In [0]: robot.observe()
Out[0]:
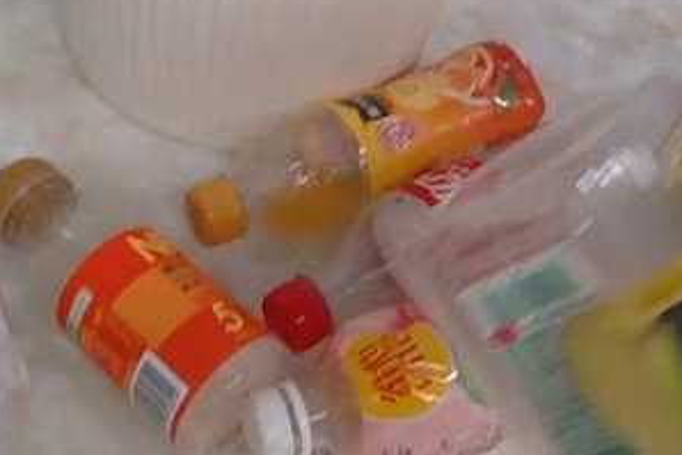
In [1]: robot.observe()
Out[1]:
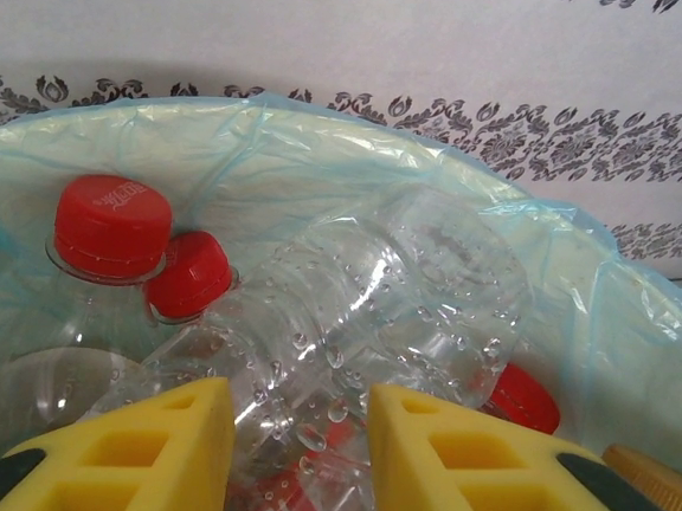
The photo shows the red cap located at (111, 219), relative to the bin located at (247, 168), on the left.
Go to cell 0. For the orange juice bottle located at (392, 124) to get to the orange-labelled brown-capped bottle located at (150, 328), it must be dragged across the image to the left.
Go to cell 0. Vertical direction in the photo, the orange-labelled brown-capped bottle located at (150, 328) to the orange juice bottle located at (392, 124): up.
